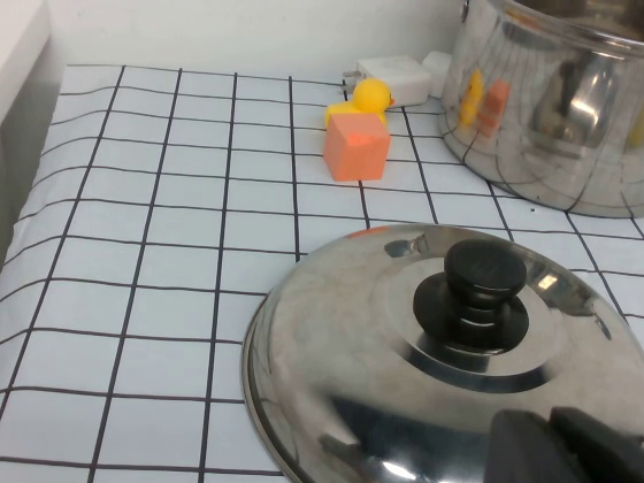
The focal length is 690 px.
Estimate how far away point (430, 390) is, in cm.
29.7
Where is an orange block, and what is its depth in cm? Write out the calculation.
Pixel: (357, 143)
Edge pixels: (356, 114), (356, 179)
Size in pixels = 179 - 114 = 65 px
Real size ≈ 4.8 cm
Distance = focal length · real size / size in pixels = 690 · 4.8 / 65 = 51.0 cm
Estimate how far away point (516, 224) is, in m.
0.480
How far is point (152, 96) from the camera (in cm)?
57.7
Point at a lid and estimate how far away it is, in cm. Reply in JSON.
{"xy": [386, 351], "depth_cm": 31.2}
